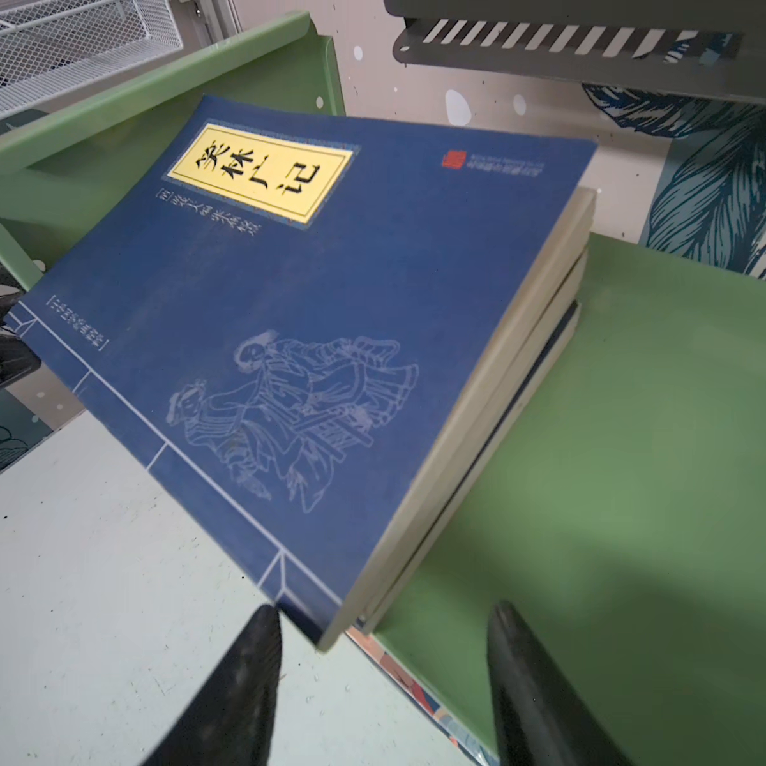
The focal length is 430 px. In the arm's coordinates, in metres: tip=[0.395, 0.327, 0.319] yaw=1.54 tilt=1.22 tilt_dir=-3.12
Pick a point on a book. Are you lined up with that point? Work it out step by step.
Book: pixel (307, 320)
Spot straight below the gripper: (394, 655)
Offset right in the image: about -0.018 m
Offset up in the image: about 0.072 m
Image right, in the arm's axes = (cos(yaw), sin(yaw)) = (cos(1.54), sin(1.54)) = (0.031, 1.000)
Image up, in the arm's axes = (-sin(yaw), cos(yaw)) = (-1.000, 0.031)
Move = offset right * image right + offset up * image up = -0.018 * (0.031, 1.000) + 0.072 * (-1.000, 0.031) = (-0.073, -0.016) m
Goal = tip + move = (0.395, 0.327) + (-0.073, -0.016) = (0.322, 0.311) m
Distance to move = sqrt((-0.073)^2 + (-0.016)^2) = 0.075 m
Lined up (within 0.02 m)? 0.075 >= 0.02, so no
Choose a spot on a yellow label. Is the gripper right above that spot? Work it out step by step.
Yellow label: pixel (274, 173)
Spot straight below the gripper: (394, 655)
Offset right in the image: about -0.036 m
Offset up in the image: about 0.139 m
Image right, in the arm's axes = (cos(yaw), sin(yaw)) = (cos(1.54), sin(1.54)) = (0.031, 1.000)
Image up, in the arm's axes = (-sin(yaw), cos(yaw)) = (-1.000, 0.031)
Move = offset right * image right + offset up * image up = -0.036 * (0.031, 1.000) + 0.139 * (-1.000, 0.031) = (-0.140, -0.032) m
Goal = tip + move = (0.395, 0.327) + (-0.140, -0.032) = (0.255, 0.295) m
Distance to move = sqrt((-0.140)^2 + (-0.032)^2) = 0.144 m
Lined up (within 0.02 m)? 0.144 >= 0.02, so no
